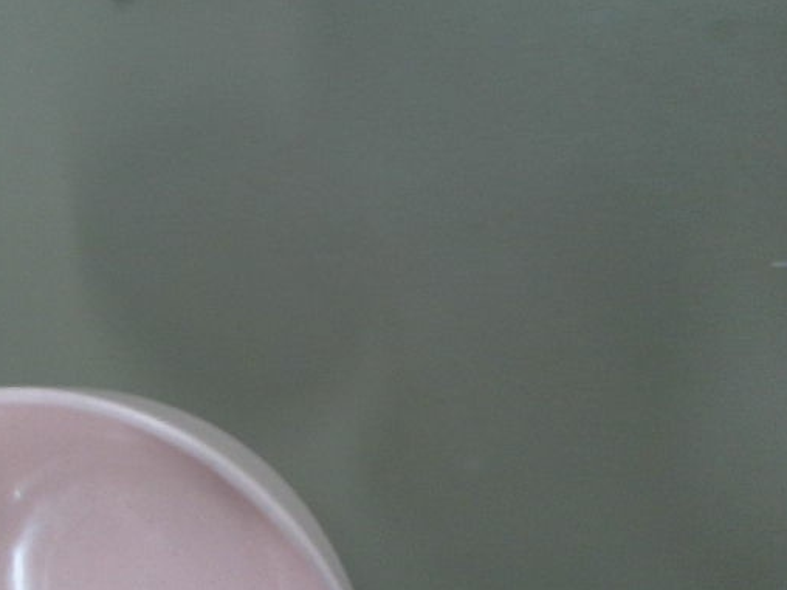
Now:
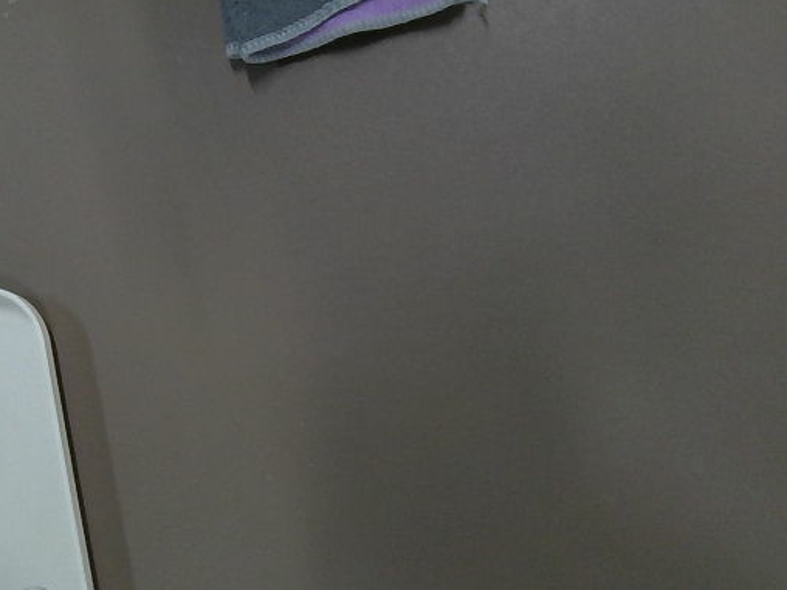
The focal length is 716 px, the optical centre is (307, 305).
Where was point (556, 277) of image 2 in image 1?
[495, 252]
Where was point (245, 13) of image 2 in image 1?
out of view
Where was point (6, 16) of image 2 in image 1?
out of view
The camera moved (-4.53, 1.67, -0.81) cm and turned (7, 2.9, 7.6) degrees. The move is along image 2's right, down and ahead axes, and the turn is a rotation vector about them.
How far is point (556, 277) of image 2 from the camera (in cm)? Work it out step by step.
Match in image 1: (495, 252)
Lens distortion: small
With the camera's turn undone = (495, 252) rotated by (-7, -2.9, -7.6) degrees = (453, 318)
Shift in x = 453 - 556 = -103 px
Pixels from centre = 453 - 307 = 146 px
Depth = (focal length × move right - pixels from centre × move ahead) / shift = (716 × (-4.53) - 146 × (-0.81)) / (-103) = (-3243.48 - (-118.26)) / (-103) = -3125.22 / (-103) = 30.3 cm
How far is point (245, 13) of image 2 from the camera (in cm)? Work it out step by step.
Match in image 1: out of view, so can't triangulate
Estimated depth ≈ 32.9 cm
